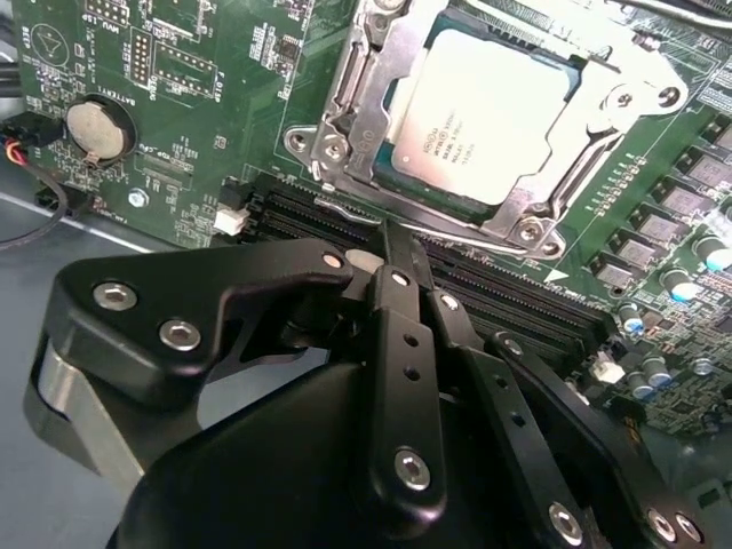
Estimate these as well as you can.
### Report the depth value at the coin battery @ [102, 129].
Looks like 0.154m.

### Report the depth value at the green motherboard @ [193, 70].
Looks like 0.144m.

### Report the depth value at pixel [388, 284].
Looks like 0.119m.

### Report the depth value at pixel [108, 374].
Looks like 0.069m.

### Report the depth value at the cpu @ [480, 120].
Looks like 0.131m.

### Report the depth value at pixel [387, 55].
Looks like 0.126m.

